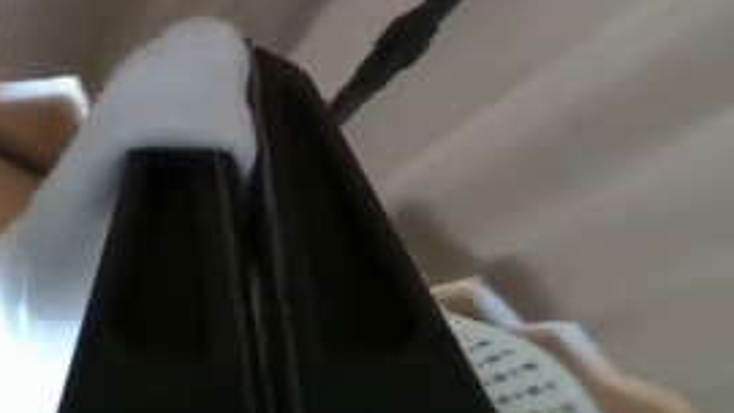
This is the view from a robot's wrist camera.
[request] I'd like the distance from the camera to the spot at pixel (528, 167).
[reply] 121.9 cm
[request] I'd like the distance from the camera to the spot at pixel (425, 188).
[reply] 135.7 cm
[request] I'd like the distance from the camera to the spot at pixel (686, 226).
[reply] 121.8 cm
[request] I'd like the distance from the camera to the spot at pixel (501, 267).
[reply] 149.2 cm
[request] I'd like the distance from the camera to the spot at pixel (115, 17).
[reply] 116.0 cm
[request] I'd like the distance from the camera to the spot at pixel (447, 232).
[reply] 143.4 cm
